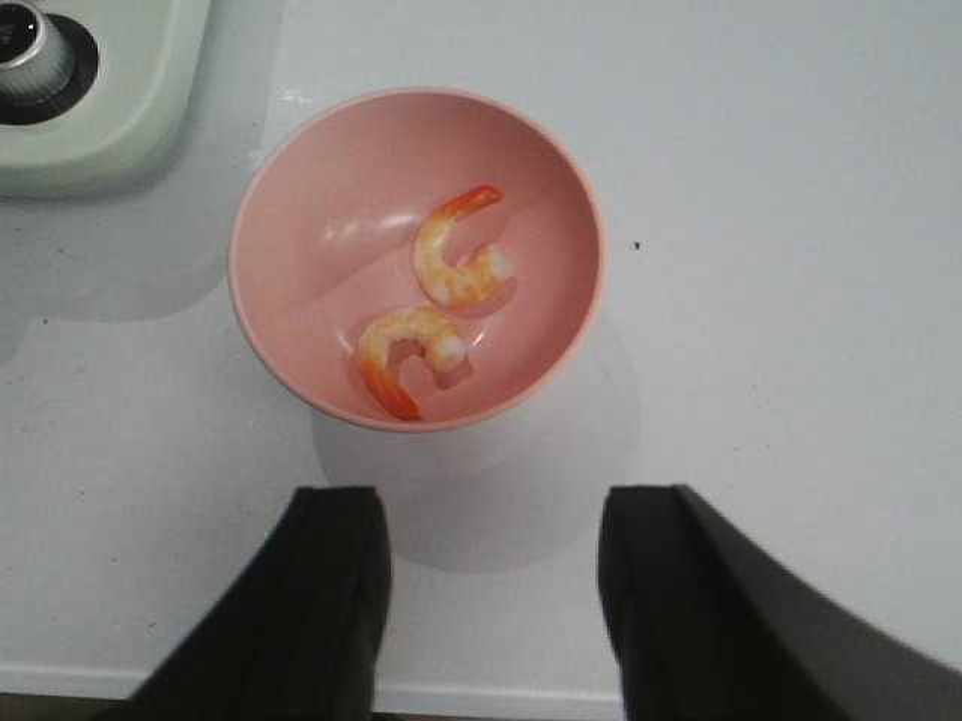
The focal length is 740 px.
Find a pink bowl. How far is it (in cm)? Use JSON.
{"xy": [335, 206], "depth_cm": 30.5}
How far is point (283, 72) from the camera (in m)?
0.361
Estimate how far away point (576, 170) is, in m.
0.273
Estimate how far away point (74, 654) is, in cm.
27.8
